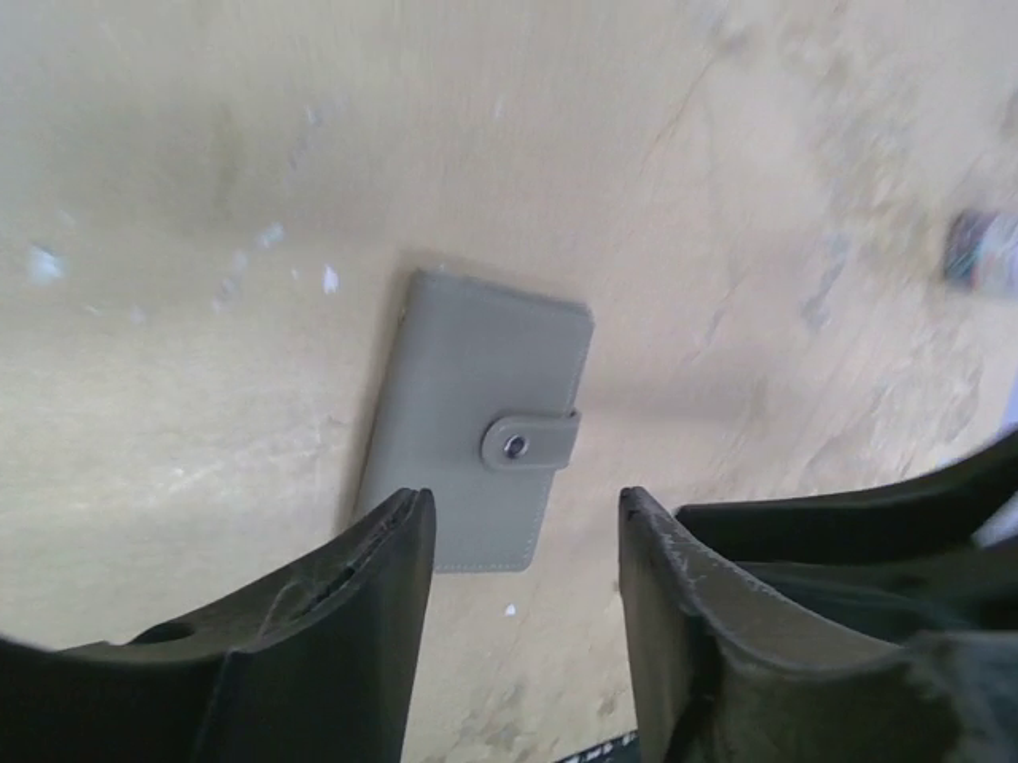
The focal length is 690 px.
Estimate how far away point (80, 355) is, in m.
0.18
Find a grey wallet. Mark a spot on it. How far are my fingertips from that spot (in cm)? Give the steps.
Where the fingertips would meet: at (524, 504), depth ≈ 14.8 cm
Grey wallet: at (477, 417), depth ≈ 24.7 cm
Forward = object depth - fingertip depth = 24.7 - 14.8 = 9.9 cm
Right of the fingertips ≈ -2.2 cm
Down from the fingertips ≈ -1.4 cm
Distance = √(forward² + right² + down²) = √(9.9² + (-2.2)² + (-1.4)²) = 10.2 cm
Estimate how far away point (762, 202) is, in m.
0.33
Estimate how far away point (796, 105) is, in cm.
32.1
